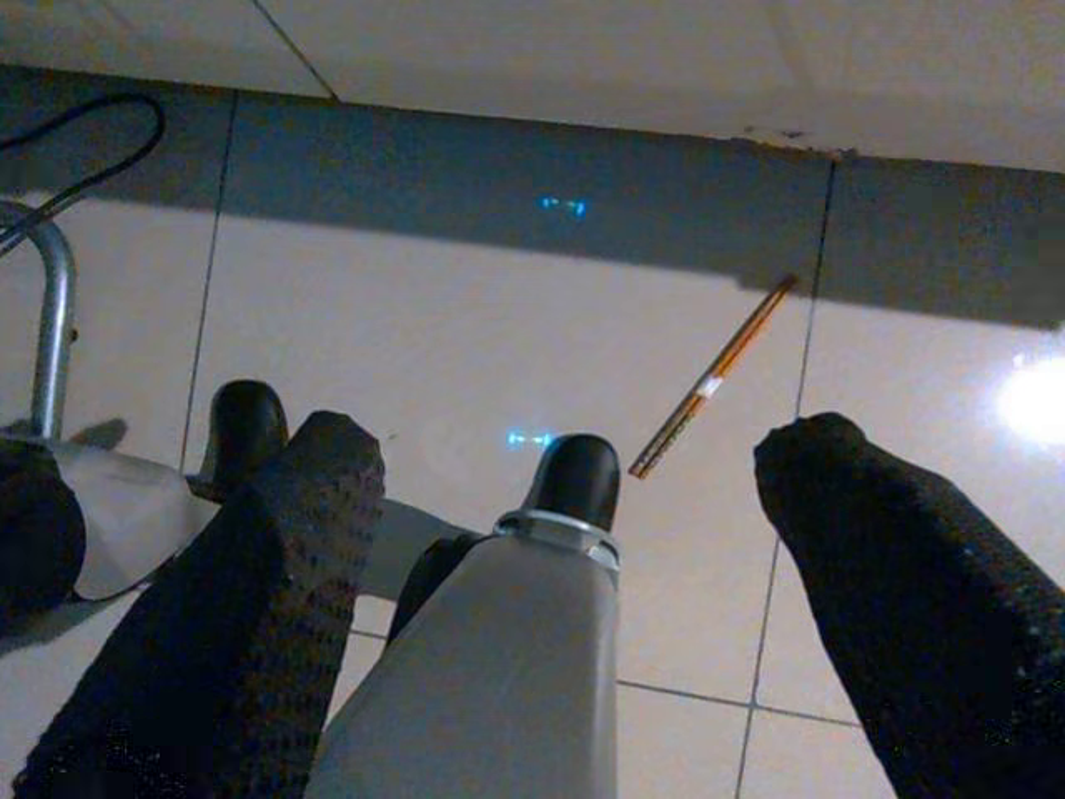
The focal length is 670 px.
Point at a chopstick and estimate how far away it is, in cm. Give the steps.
Pixel: (716, 378)
Edges: (635, 477), (792, 275)
Span in pixels = √((792 - 635)² + (477 - 275)²) = 256 px
Actual span ≈ 22.9 cm
Distance from the camera = focal length × actual span / span in pixels = 670 × 22.9 / 256 = 59.9 cm
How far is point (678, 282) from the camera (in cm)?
60.2
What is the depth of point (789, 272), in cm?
59.0
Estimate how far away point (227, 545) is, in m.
0.067
